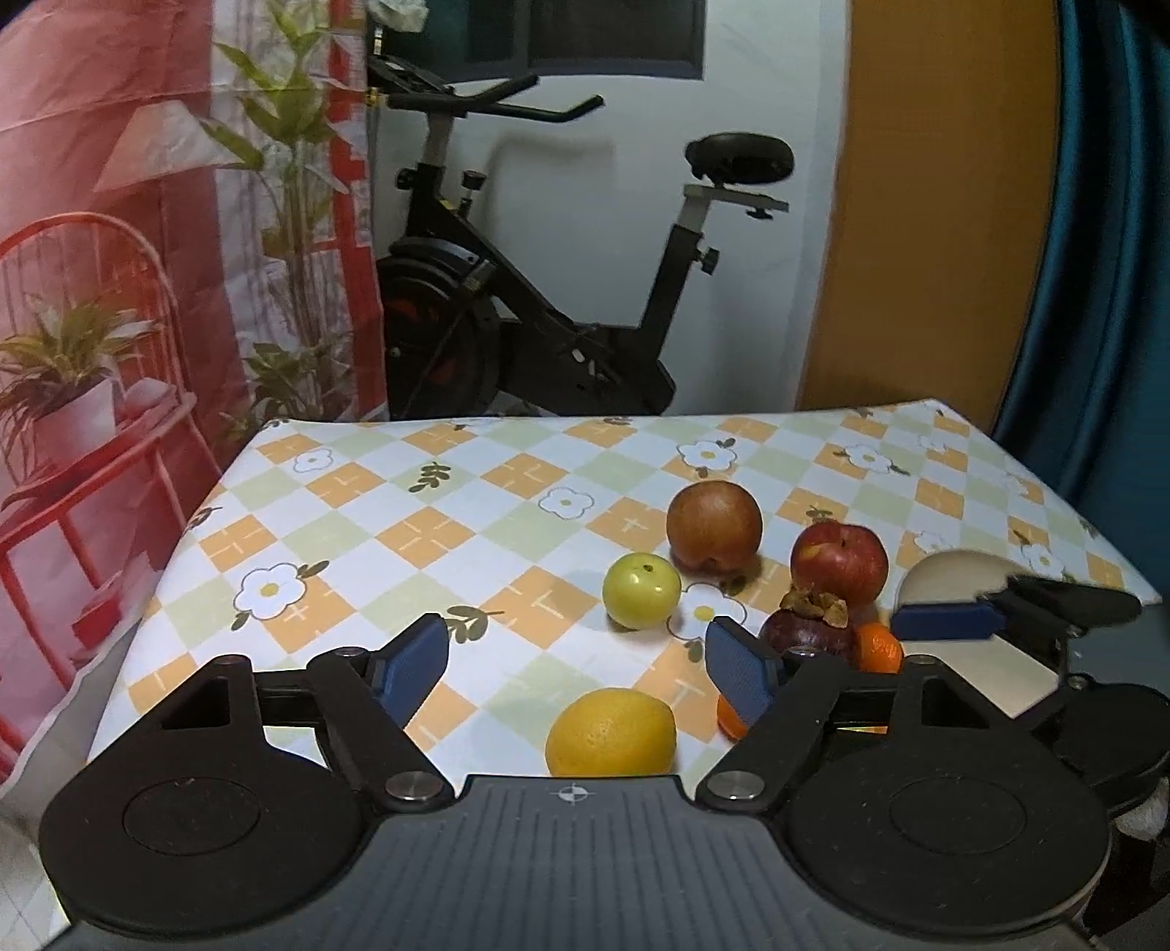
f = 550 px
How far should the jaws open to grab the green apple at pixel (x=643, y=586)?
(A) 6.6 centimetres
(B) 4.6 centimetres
(B)

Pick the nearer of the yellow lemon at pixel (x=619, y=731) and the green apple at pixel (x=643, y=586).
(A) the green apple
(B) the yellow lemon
(B)

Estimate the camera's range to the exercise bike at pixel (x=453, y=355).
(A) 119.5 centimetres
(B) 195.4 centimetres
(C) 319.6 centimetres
(A)

